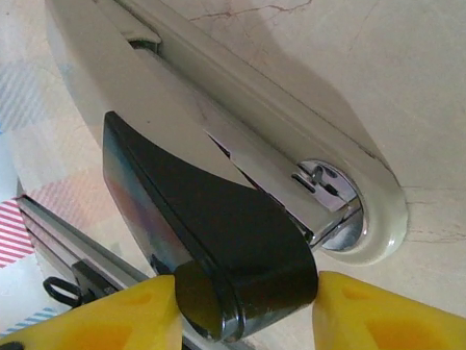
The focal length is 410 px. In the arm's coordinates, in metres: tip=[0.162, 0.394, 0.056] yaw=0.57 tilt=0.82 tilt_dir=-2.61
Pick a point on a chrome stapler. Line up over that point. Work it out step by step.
Chrome stapler: pixel (146, 82)
Where the gripper would land: (246, 296)
Offset right in the image ~ -0.054 m
Offset up in the image ~ 0.037 m
Image right, in the arm's axes = (cos(yaw), sin(yaw)) = (cos(0.57), sin(0.57)) = (0.842, 0.540)
Image up, in the arm's axes = (-sin(yaw), cos(yaw)) = (-0.540, 0.842)
Move = offset right * image right + offset up * image up = -0.054 * (0.842, 0.540) + 0.037 * (-0.540, 0.842) = (-0.065, 0.002) m
Goal = tip + move = (0.162, 0.394) + (-0.065, 0.002) = (0.097, 0.396) m
Length of the move = sqrt((-0.065)**2 + 0.002**2) = 0.065 m
Lined up before moving (within 0.02 m)? 0.065 >= 0.02, so no
